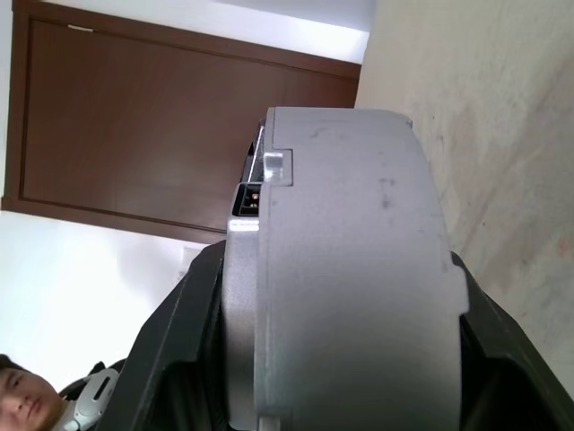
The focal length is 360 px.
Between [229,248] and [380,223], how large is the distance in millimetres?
29

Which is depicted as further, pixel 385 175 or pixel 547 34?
pixel 547 34

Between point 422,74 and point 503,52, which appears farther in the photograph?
point 422,74

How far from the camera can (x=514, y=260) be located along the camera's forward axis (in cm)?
18.4

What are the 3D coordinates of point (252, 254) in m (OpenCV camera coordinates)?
(-0.006, 0.007, 0.068)

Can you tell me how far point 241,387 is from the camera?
2.57 inches

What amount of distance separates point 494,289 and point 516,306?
1.9cm

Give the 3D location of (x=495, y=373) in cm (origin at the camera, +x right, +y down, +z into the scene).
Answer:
(3.6, 2.7, 5.9)

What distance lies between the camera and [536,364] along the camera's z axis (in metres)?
0.061

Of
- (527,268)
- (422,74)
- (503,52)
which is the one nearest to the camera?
(527,268)

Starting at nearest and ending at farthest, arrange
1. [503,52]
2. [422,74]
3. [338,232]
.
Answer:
1. [338,232]
2. [503,52]
3. [422,74]

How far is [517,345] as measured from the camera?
62mm

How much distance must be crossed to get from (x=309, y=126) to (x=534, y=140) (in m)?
0.167

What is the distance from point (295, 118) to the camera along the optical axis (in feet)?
0.261

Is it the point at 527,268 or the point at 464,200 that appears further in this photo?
the point at 464,200

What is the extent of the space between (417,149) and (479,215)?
0.179 meters

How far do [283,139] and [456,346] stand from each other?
4.9cm

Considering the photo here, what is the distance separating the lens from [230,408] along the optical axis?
67mm

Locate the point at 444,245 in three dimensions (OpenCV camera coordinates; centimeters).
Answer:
(2.8, 0.5, 6.1)

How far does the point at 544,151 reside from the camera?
0.176 metres

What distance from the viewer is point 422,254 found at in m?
0.060

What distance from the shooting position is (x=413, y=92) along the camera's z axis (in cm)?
38.2
